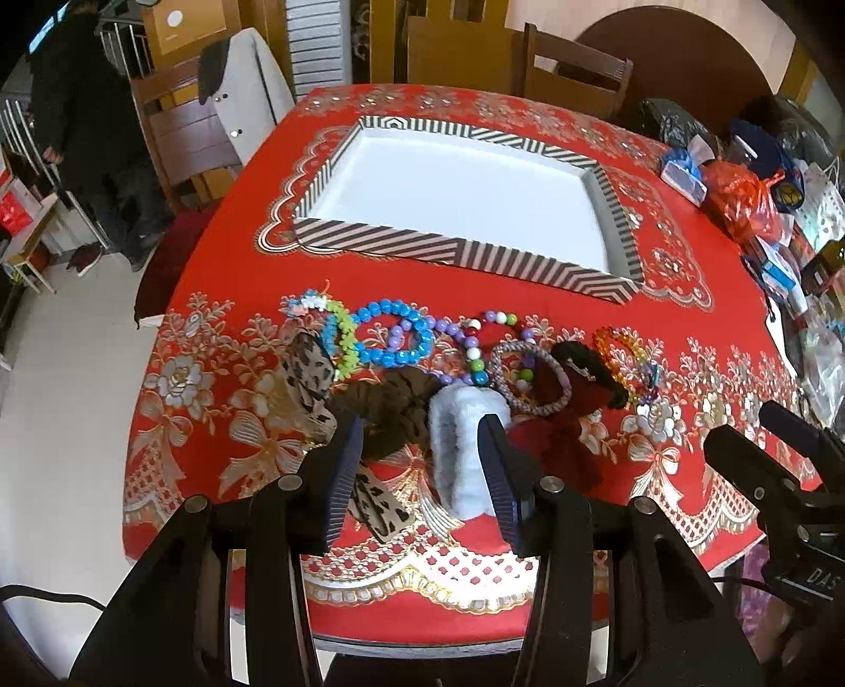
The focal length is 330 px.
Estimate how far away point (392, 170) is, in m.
0.343
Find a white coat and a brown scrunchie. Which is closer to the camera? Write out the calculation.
White coat: at (251, 101), depth ~ 58.9 cm
Brown scrunchie: at (391, 409), depth ~ 20.3 cm
Depths: 20.3 < 58.9
Answer: brown scrunchie
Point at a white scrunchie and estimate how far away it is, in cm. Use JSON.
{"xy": [459, 406], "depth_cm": 17.8}
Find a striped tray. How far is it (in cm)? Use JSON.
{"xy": [617, 282], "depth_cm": 24.8}
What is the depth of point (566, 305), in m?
0.273
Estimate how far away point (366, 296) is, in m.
0.263
